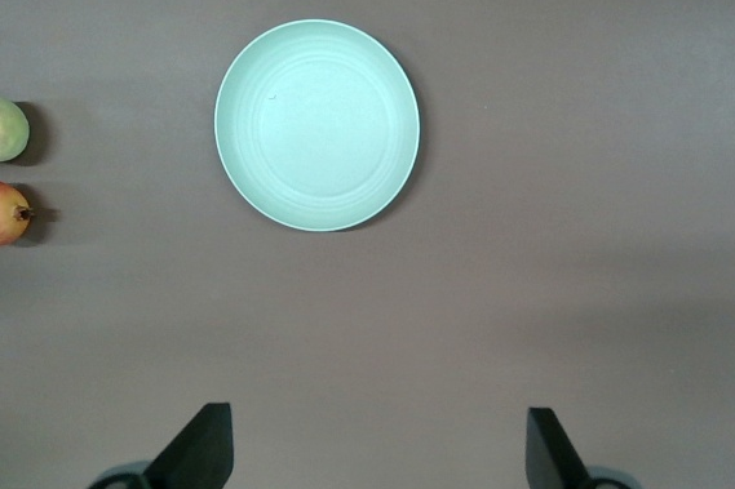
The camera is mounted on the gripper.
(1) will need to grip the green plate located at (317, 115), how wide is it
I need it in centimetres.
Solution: 22.9 cm
